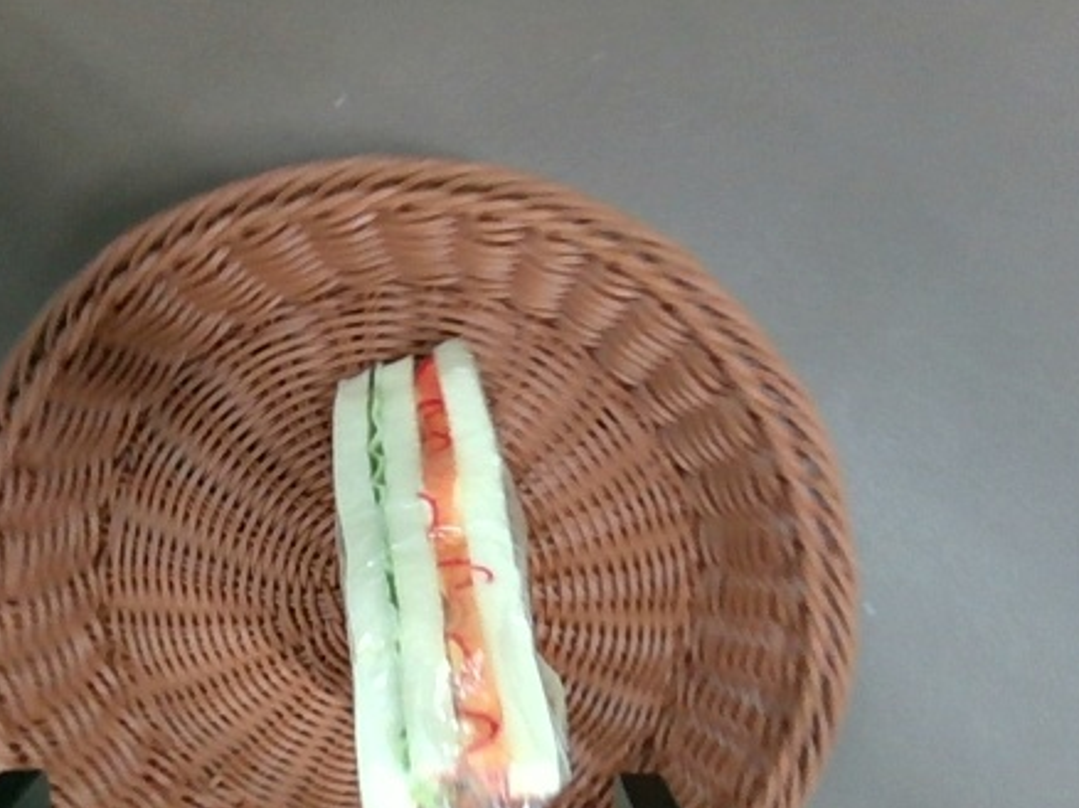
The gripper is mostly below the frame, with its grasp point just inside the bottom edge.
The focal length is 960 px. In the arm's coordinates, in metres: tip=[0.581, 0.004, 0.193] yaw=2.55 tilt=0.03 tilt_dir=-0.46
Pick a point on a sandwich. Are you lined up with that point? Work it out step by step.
Sandwich: at (439, 607)
Where the gripper would land: (373, 613)
Gap right in the image ~ 0.018 m
Gap up in the image ~ 0.002 m
Image right, in the arm's axes = (cos(yaw), sin(yaw)) = (cos(2.55), sin(2.55)) = (-0.830, 0.558)
Image up, in the arm's axes = (-sin(yaw), cos(yaw)) = (-0.558, -0.830)
Move = gap right * image right + gap up * image up = 0.018 * (-0.830, 0.558) + 0.002 * (-0.558, -0.830) = (-0.016, 0.008) m
Goal = tip + move = (0.581, 0.004) + (-0.016, 0.008) = (0.565, 0.012) m
Length of the move = sqrt((-0.016)**2 + 0.008**2) = 0.018 m
Lined up (within 0.02 m)? 0.018 < 0.02, so yes
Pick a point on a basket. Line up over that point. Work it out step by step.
Basket: at (109, 617)
Where the gripper would land: (373, 613)
Gap right in the image ~ -0.104 m
Gap up in the image ~ -0.029 m
Image right, in the arm's axes = (cos(yaw), sin(yaw)) = (cos(2.55), sin(2.55)) = (-0.830, 0.558)
Image up, in the arm's axes = (-sin(yaw), cos(yaw)) = (-0.558, -0.830)
Move = gap right * image right + gap up * image up = -0.104 * (-0.830, 0.558) + (-0.029) * (-0.558, -0.830) = (0.103, -0.034) m
Goal = tip + move = (0.581, 0.004) + (0.103, -0.034) = (0.684, -0.030) m
Length of the move = sqrt(0.103**2 + (-0.034)**2) = 0.108 m
Lined up already (within 0.02 m)? 0.108 >= 0.02, so no
